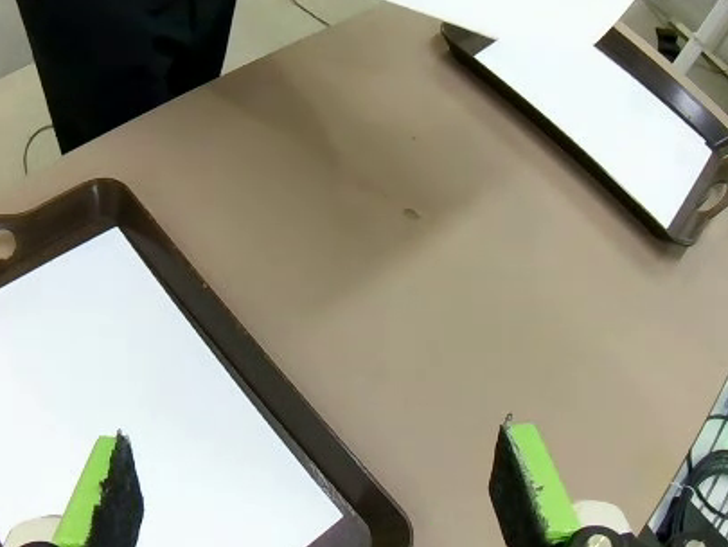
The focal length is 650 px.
- Check the photo: how much farther is the spot at (408, 161) than the spot at (337, 286)? Measure in cm. Round it. Answer in JSON.
- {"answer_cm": 10}
- Check the photo: how much farther is the spot at (523, 107) than the spot at (272, 249)? Measure in cm. Round it. Answer in JSON.
- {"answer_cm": 16}
- Check the photo: how much farther is the spot at (680, 227) than the spot at (252, 146)? Measure in cm. Round it. Answer in JSON.
- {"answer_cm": 10}
- How far is the spot at (205, 40) from me, looking through this camera? Measure in cm. Round it. Answer in JSON.
- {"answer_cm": 81}
- Next, the distance between the spot at (523, 107) and the spot at (680, 227). Measure in cm. Round it. Answer in JSON.
- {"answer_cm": 23}
